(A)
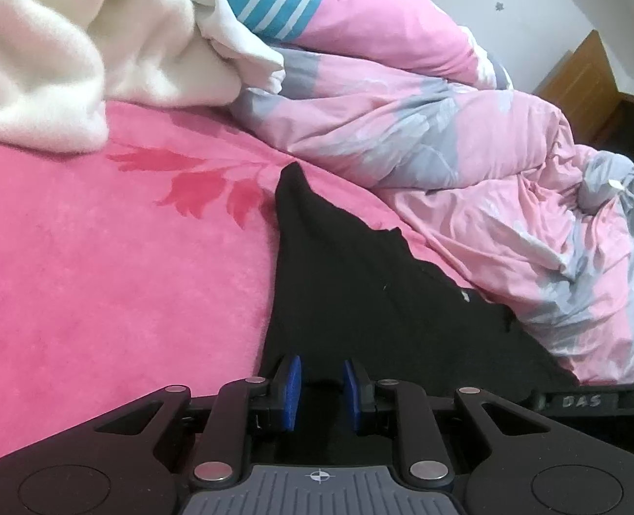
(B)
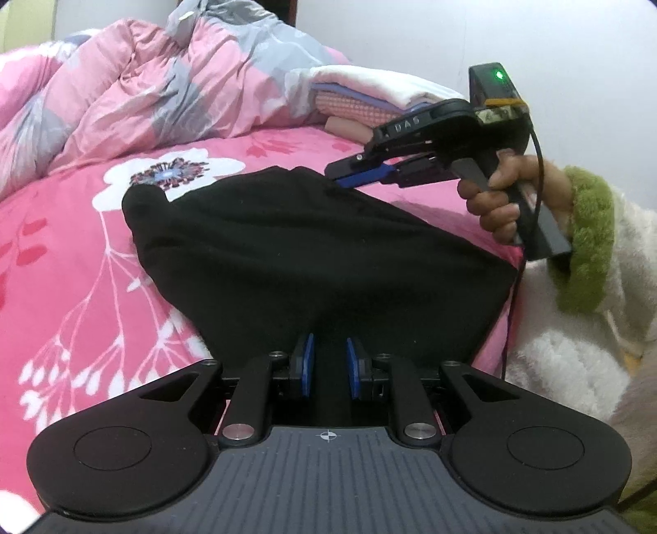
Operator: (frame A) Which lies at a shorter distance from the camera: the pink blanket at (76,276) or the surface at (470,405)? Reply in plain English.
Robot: The surface at (470,405) is in front.
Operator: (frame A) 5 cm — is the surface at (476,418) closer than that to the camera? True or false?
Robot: false
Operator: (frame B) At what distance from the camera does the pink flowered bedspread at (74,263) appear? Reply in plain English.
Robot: Roughly 21.2 cm from the viewpoint.
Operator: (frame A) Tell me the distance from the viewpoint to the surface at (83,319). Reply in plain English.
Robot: Roughly 10.7 cm.
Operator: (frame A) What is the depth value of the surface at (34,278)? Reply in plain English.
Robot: 10.3 cm, roughly.
